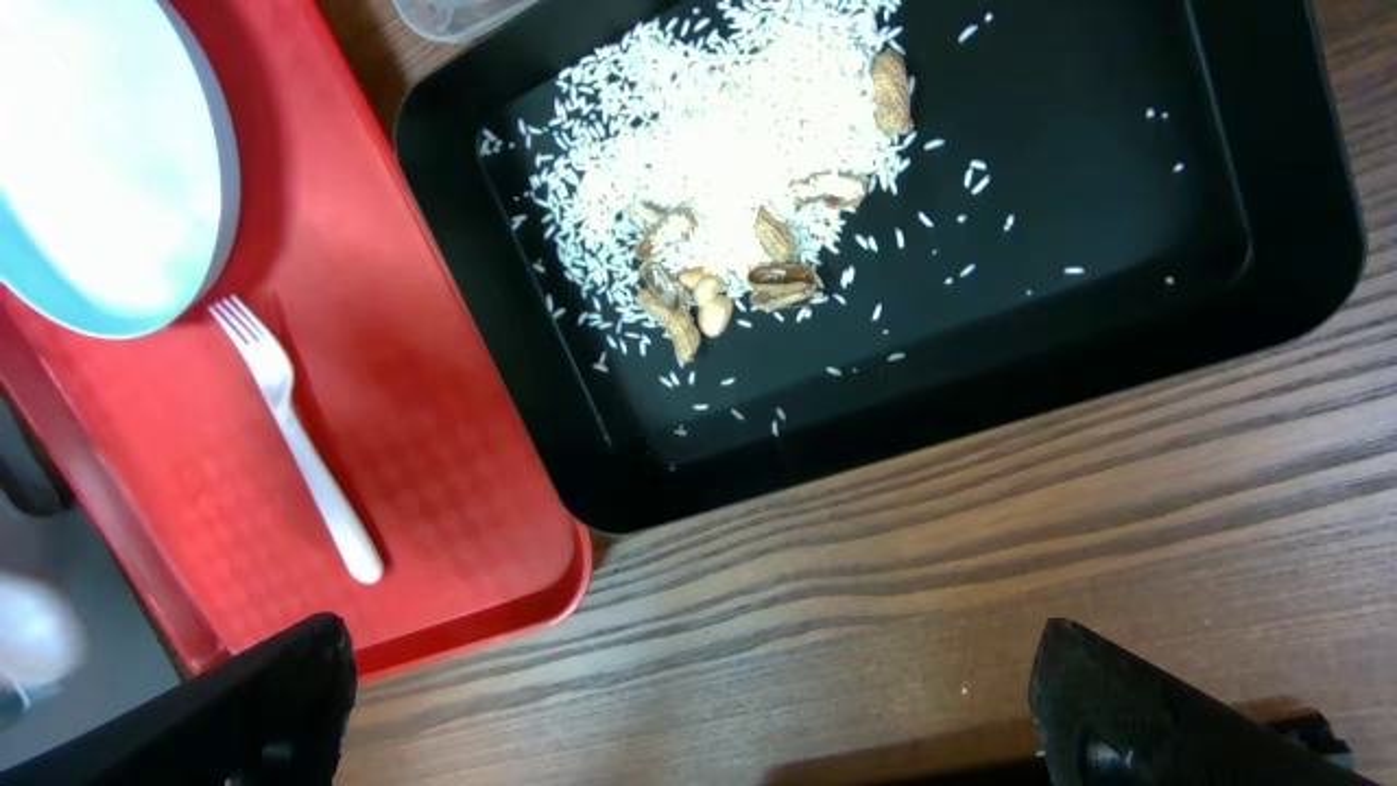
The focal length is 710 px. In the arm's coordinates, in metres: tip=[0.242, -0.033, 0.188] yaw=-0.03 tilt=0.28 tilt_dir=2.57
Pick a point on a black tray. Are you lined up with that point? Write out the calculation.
Black tray: at (1214, 247)
Going straight down, the gripper lands at: (814, 343)
Error right in the image: about 0.130 m
Error up in the image: about 0.041 m
Image right, in the arm's axes = (cos(yaw), sin(yaw)) = (cos(-0.03), sin(-0.03)) = (1.000, -0.030)
Image up, in the arm's axes = (-sin(yaw), cos(yaw)) = (0.030, 1.000)
Move = error right * image right + error up * image up = 0.130 * (1.000, -0.030) + 0.041 * (0.030, 1.000) = (0.131, 0.037) m
Target = tip + move = (0.242, -0.033) + (0.131, 0.037) = (0.373, 0.004) m
Distance to move = sqrt(0.131^2 + 0.037^2) = 0.136 m
Lined up (within 0.02 m)? 0.136 >= 0.02, so no
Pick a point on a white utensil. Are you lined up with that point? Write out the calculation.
White utensil: at (258, 348)
Going straight down, the gripper lands at: (814, 343)
Error right in the image: about -0.270 m
Error up in the image: about -0.018 m
Image right, in the arm's axes = (cos(yaw), sin(yaw)) = (cos(-0.03), sin(-0.03)) = (1.000, -0.030)
Image up, in the arm's axes = (-sin(yaw), cos(yaw)) = (0.030, 1.000)
Move = error right * image right + error up * image up = -0.270 * (1.000, -0.030) + (-0.018) * (0.030, 1.000) = (-0.271, -0.010) m
Target = tip + move = (0.242, -0.033) + (-0.271, -0.010) = (-0.029, -0.043) m
Distance to move = sqrt((-0.271)^2 + (-0.010)^2) = 0.271 m
Lined up (within 0.02 m)? 0.271 >= 0.02, so no
